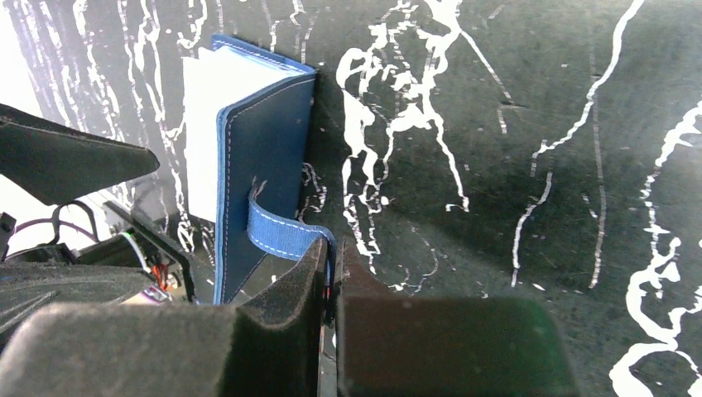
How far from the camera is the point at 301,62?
186mm

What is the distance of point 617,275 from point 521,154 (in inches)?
2.21

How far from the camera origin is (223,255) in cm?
15.3

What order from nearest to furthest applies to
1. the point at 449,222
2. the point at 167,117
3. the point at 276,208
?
the point at 449,222
the point at 276,208
the point at 167,117

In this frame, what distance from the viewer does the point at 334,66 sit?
0.175m

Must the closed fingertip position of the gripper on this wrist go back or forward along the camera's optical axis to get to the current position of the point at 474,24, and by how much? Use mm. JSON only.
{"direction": "back", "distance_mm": 19}

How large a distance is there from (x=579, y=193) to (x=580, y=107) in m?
0.030

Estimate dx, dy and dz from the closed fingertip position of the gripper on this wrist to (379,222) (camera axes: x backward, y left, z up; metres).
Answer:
(-0.043, -0.023, 0.007)

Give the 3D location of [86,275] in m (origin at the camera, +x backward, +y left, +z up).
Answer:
(-0.157, 0.117, -0.032)

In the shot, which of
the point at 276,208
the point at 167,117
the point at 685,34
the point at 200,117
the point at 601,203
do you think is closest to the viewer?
the point at 685,34

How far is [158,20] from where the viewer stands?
0.829 ft

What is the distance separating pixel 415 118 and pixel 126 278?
0.493 feet

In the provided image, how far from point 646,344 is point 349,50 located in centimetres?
16.9

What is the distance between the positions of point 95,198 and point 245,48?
0.430m

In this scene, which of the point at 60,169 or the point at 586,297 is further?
the point at 60,169

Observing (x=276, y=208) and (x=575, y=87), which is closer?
(x=575, y=87)

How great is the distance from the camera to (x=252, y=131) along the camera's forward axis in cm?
14.2

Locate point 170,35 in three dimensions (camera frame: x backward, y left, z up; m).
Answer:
(-0.251, 0.128, 0.118)

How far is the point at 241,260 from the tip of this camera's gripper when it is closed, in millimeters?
48

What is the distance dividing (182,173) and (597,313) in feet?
1.009

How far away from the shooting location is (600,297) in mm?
136

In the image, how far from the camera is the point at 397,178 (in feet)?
0.574

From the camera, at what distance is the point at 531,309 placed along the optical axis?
0.033 m

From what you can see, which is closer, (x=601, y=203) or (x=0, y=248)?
(x=601, y=203)

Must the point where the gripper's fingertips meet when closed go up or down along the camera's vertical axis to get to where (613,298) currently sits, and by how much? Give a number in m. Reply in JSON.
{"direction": "down", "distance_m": 0.019}

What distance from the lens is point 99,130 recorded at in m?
0.401

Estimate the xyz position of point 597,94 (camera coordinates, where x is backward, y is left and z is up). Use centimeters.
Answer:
(-11.5, -8.0, 3.5)
